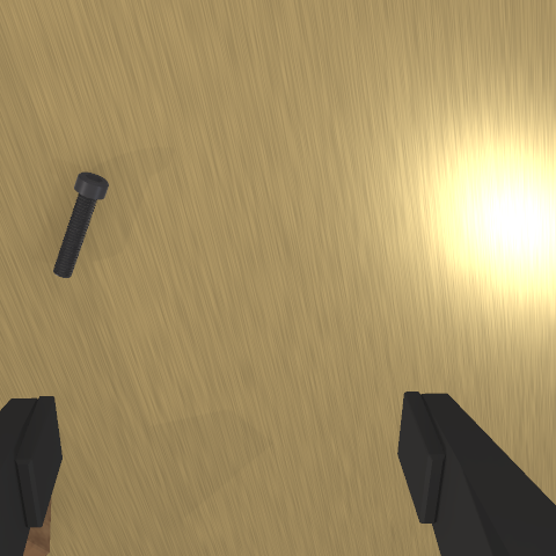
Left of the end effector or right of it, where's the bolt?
Left

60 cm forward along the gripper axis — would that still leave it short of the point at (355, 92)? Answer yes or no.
No

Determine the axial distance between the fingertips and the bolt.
24.8 cm

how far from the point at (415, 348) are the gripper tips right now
35.9 cm

